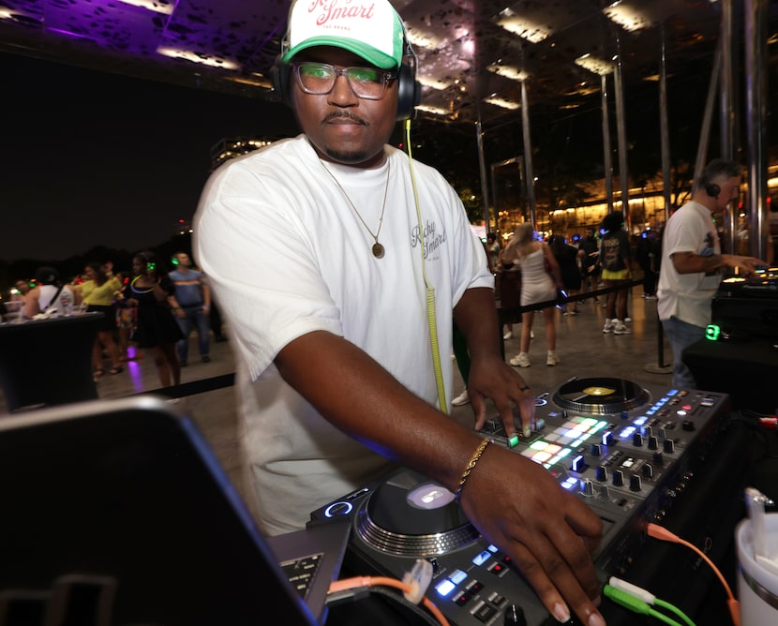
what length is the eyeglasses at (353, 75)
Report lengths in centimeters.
15.5 centimeters.
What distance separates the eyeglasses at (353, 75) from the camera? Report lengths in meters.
0.826 meters.
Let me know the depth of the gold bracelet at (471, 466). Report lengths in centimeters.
About 53.3 centimeters.
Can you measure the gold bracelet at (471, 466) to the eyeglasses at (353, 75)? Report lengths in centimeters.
60.2 centimeters
